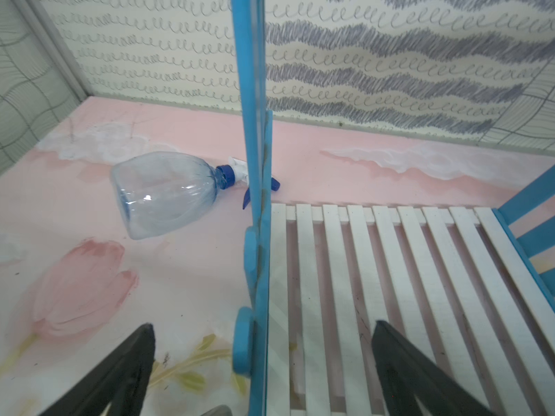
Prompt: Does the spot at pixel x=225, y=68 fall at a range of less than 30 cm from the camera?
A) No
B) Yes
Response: A

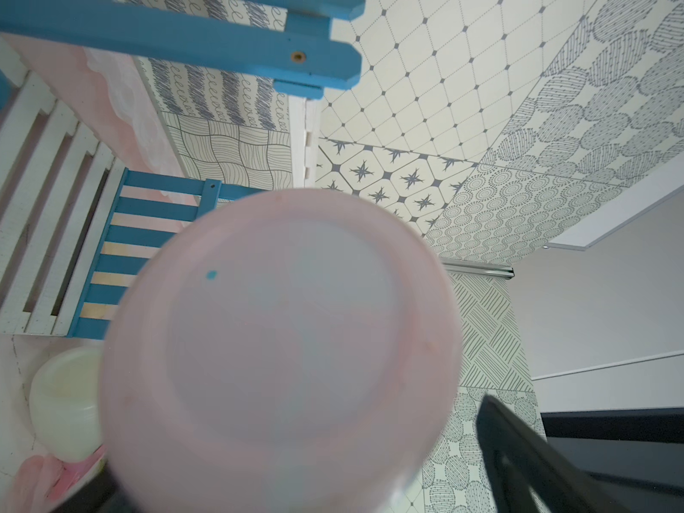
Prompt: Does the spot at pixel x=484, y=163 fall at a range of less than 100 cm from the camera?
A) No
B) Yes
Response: B

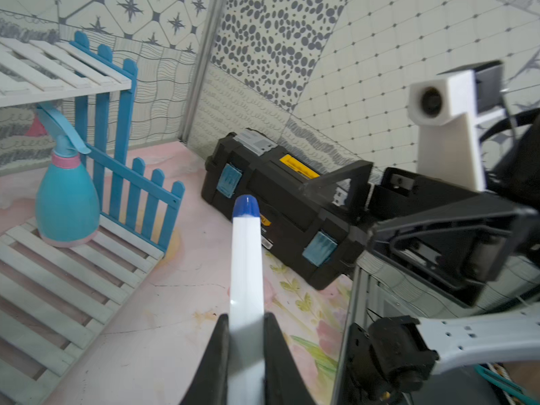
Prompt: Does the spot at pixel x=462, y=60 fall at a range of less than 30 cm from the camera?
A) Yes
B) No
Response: B

